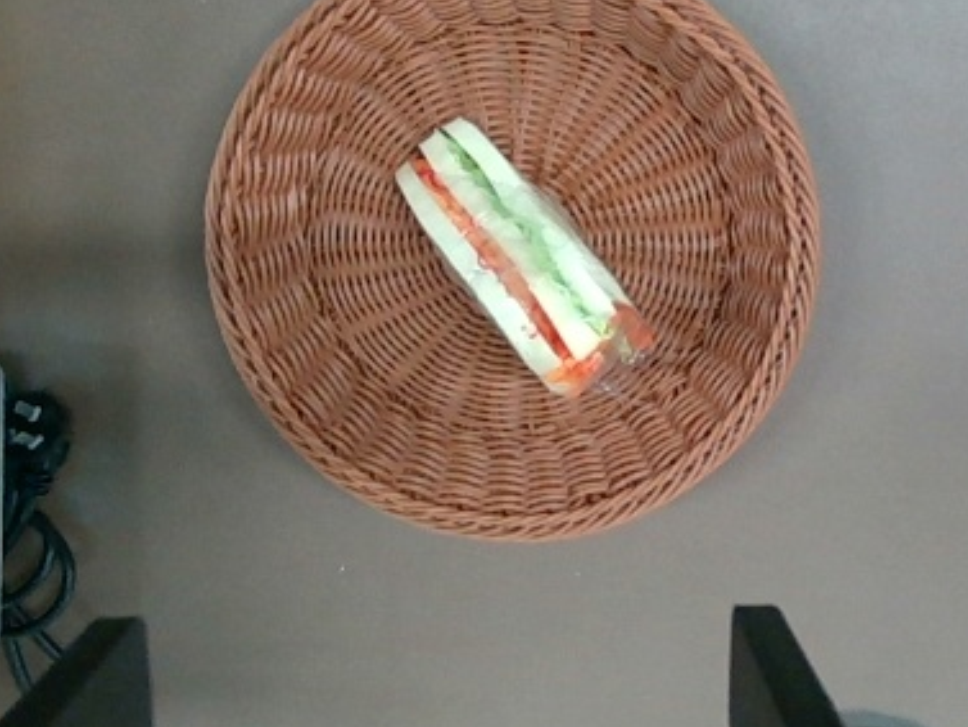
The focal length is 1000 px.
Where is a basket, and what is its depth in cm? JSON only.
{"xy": [311, 399], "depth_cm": 50.4}
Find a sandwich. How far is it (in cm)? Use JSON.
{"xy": [522, 263], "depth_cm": 43.5}
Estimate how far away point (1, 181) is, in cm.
52.1
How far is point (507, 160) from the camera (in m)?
0.503
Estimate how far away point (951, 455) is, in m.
0.554
